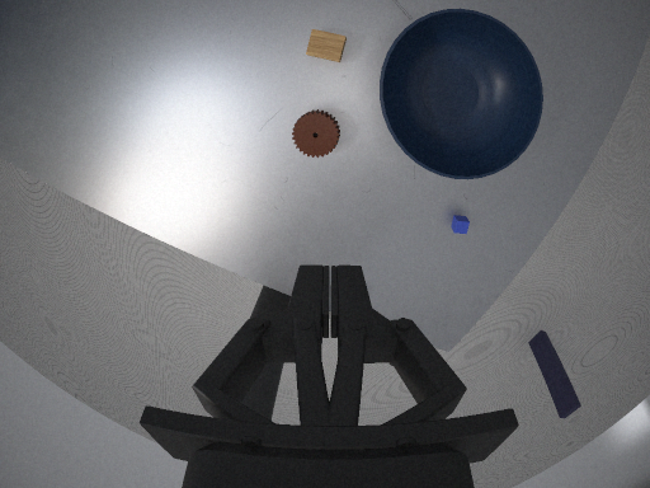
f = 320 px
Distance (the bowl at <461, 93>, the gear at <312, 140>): 0.163m
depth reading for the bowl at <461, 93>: 0.281m
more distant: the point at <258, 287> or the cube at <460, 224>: The point at <258, 287>
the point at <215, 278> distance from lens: 1.631m
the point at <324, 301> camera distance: 0.107m
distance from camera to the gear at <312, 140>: 0.307m
